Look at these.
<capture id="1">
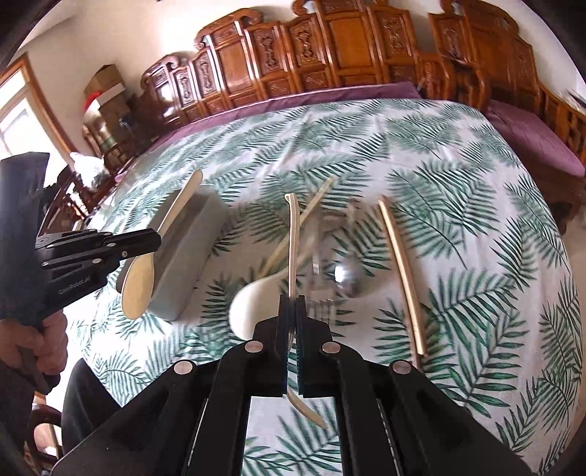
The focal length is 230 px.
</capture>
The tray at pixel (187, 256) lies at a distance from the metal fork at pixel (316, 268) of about 166 millimetres.
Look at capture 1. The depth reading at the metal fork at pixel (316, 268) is 253 millimetres.
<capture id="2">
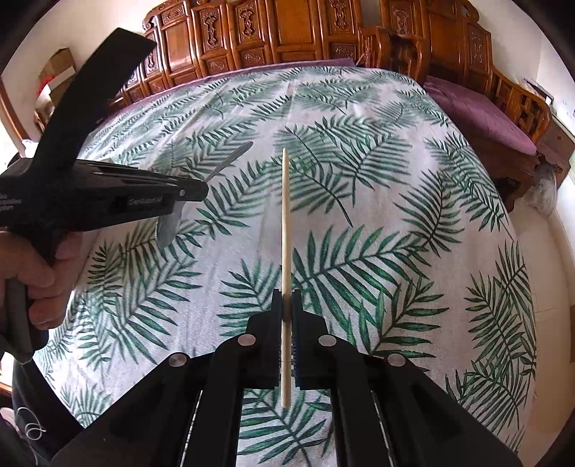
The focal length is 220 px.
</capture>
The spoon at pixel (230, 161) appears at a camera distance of 258 millimetres.
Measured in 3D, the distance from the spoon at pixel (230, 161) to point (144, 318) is 204 millimetres.
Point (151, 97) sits 1012 millimetres from the camera.
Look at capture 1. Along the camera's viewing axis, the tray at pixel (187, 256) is 273 millimetres out.
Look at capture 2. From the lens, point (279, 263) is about 180 millimetres away.
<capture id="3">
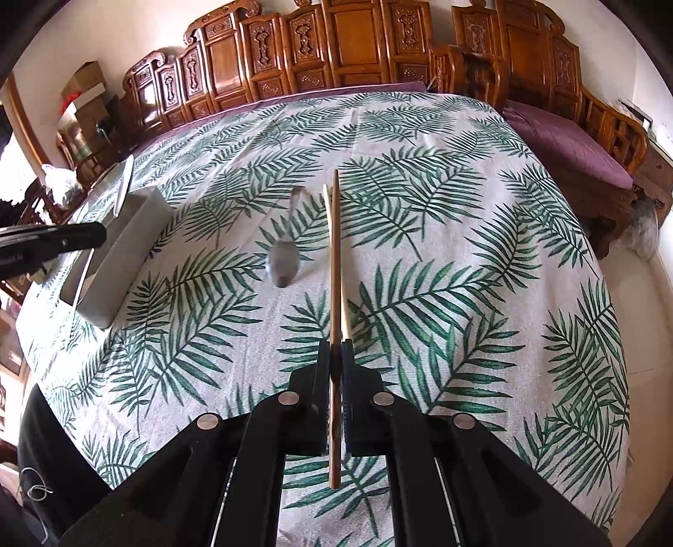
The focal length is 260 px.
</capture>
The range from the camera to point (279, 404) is 77 millimetres.
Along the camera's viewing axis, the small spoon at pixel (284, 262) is 224 millimetres out.
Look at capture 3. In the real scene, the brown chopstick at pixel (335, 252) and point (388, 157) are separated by 220 millimetres, point to point.
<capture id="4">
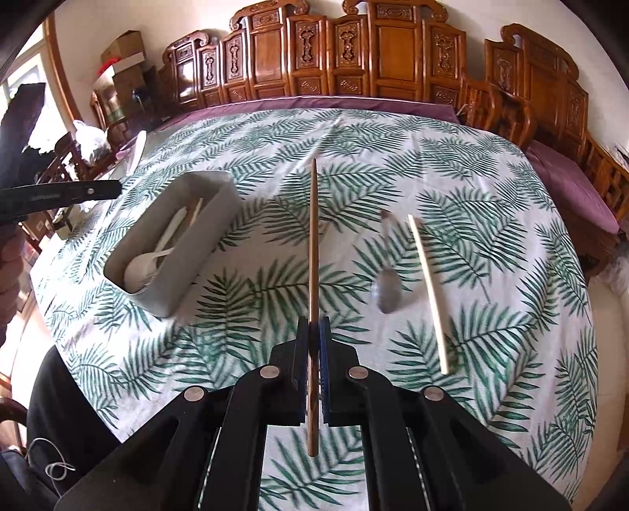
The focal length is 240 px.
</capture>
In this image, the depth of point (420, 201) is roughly 307 millimetres.
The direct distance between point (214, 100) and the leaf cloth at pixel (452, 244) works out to 1699 millimetres.
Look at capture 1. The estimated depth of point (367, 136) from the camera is 391 millimetres.
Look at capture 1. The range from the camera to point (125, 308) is 160 millimetres.
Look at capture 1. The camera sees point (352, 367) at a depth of 69 millimetres.
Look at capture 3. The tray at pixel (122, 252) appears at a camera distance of 240 millimetres.
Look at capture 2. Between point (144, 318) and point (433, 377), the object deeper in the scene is point (144, 318).
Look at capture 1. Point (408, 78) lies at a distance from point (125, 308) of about 1358 millimetres.
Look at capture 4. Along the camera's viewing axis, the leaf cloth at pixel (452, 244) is 258 millimetres out.
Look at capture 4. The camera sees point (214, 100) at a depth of 1263 millimetres.
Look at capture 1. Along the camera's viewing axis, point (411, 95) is 725 millimetres out.
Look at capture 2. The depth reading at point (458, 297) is 140 millimetres.
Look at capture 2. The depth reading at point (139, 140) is 370 millimetres.
